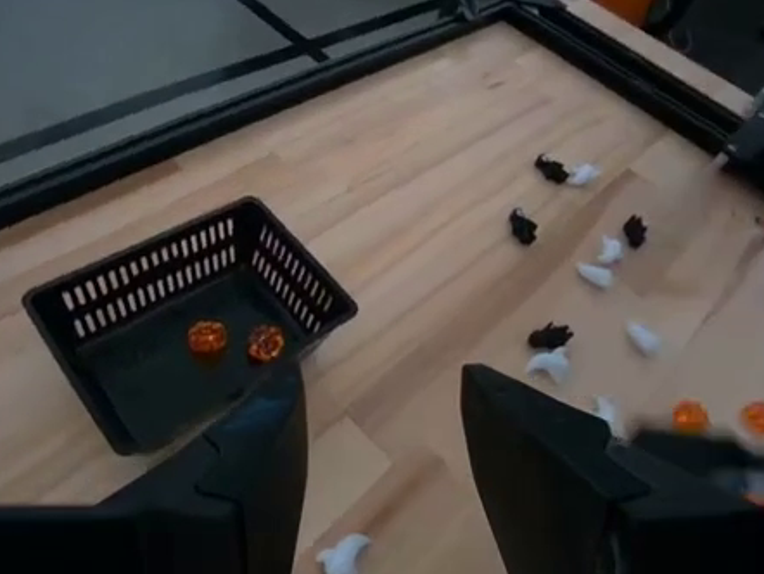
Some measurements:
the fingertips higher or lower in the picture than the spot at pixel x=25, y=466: higher
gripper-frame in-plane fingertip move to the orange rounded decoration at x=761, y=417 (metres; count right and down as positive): 0.30, 0.17
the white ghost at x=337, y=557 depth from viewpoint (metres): 0.30
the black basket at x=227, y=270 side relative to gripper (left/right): left
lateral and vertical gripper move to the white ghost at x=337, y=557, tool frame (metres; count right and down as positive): -0.01, 0.18
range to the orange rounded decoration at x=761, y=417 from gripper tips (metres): 0.43
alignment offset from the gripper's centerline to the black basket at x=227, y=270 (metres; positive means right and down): -0.09, 0.06
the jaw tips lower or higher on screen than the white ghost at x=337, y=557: higher
